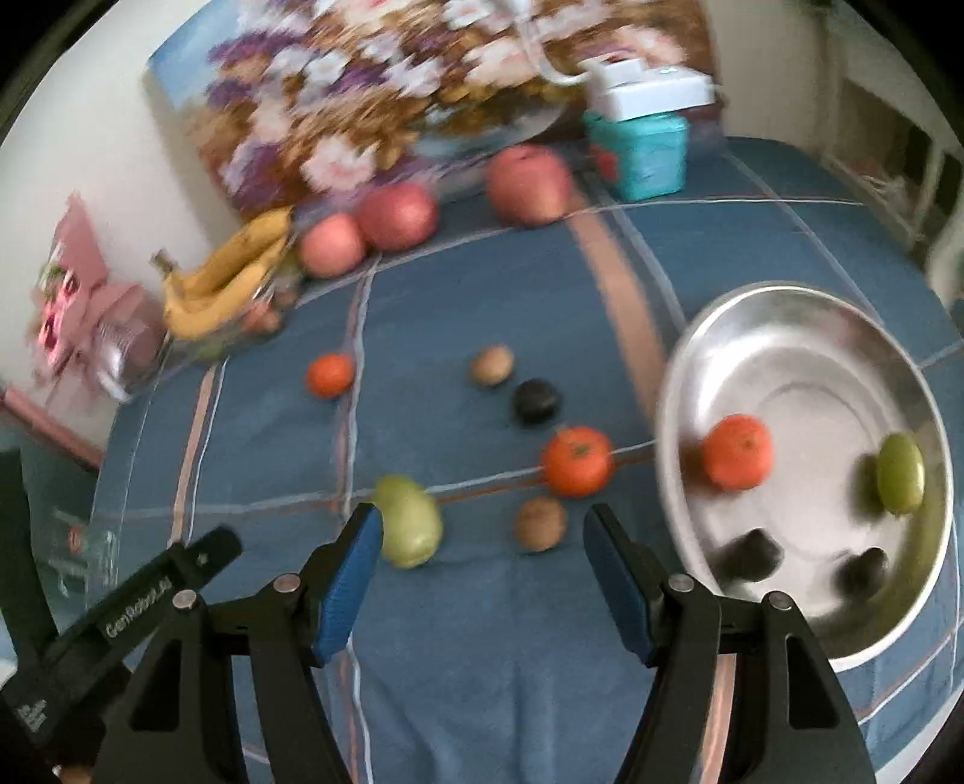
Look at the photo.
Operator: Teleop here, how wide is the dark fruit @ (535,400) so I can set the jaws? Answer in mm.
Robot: 30 mm
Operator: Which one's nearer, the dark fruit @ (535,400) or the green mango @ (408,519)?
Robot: the green mango
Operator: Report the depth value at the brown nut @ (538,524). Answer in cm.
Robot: 17 cm
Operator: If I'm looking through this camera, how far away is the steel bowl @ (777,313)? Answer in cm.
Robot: 18 cm
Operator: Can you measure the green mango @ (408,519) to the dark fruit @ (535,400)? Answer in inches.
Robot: 4 in
